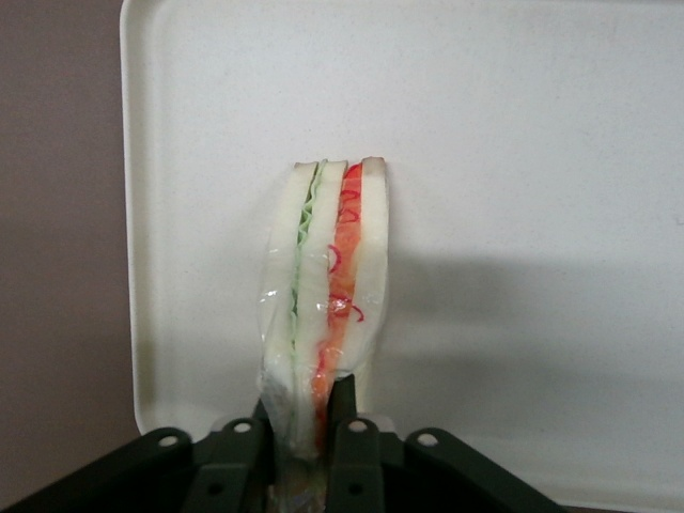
### Please report the distance between the lens and the sandwich at pixel (324, 295).
6.4 inches

### Less than 17 inches between the lens and the surface at (414, 339)?
Yes

### From this vantage point, how far off is the tray at pixel (534, 127)?
8.0 inches

